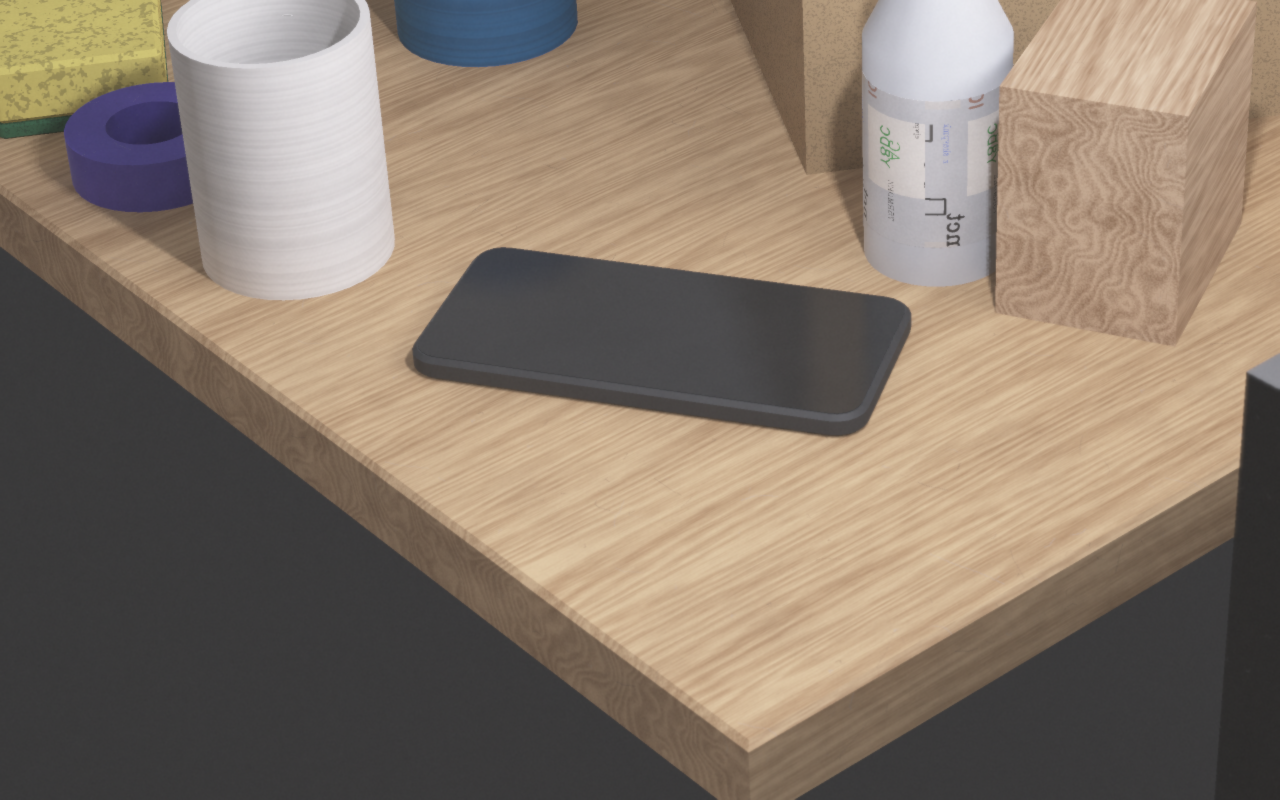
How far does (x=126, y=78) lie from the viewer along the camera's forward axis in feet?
3.62

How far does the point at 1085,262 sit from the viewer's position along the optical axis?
0.95m

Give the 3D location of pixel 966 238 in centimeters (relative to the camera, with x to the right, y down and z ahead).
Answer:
(10.7, -5.3, 98.4)

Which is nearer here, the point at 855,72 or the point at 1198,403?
the point at 1198,403

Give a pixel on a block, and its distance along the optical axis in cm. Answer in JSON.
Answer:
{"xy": [1123, 163], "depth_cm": 92.8}

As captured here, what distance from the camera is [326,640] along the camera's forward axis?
7.371 feet

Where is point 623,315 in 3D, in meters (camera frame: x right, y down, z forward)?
(-0.005, -0.027, 0.972)

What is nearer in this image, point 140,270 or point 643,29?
point 140,270

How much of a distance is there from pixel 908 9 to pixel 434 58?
25.3cm

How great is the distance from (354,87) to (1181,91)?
26.5 cm

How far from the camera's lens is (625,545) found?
2.898ft

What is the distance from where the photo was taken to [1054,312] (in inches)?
38.11

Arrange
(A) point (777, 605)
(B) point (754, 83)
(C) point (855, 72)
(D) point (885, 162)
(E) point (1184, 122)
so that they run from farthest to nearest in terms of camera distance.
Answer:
(B) point (754, 83) → (C) point (855, 72) → (D) point (885, 162) → (E) point (1184, 122) → (A) point (777, 605)

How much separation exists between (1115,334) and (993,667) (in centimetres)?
14.8

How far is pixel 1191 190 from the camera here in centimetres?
93.3

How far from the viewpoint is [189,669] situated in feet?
7.30

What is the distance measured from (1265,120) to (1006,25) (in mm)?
157

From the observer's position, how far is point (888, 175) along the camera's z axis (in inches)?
38.47
